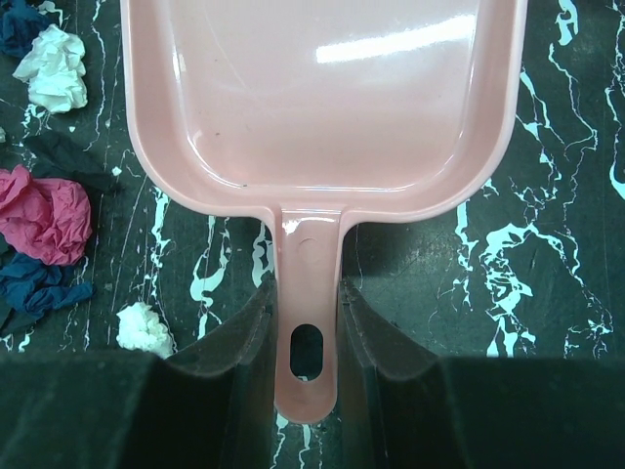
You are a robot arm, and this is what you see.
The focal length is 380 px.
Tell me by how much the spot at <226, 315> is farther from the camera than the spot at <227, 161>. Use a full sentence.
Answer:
From the camera, the spot at <226, 315> is more distant than the spot at <227, 161> by 68 millimeters.
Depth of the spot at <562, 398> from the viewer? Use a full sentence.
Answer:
The spot at <562, 398> lies at roughly 32 millimeters from the camera.
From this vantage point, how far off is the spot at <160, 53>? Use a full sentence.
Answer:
The scene depth at the spot at <160, 53> is 154 millimeters.
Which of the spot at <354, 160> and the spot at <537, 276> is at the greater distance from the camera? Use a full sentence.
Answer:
From the camera's viewpoint, the farther of the spot at <354, 160> and the spot at <537, 276> is the spot at <537, 276>.
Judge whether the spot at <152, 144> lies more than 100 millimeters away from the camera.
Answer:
Yes
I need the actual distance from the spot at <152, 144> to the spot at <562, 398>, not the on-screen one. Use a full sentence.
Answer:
Measured point to point, the spot at <152, 144> and the spot at <562, 398> are 151 millimeters apart.
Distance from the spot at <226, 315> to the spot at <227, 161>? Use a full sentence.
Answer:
The distance separating the spot at <227, 161> and the spot at <226, 315> is roughly 106 millimeters.
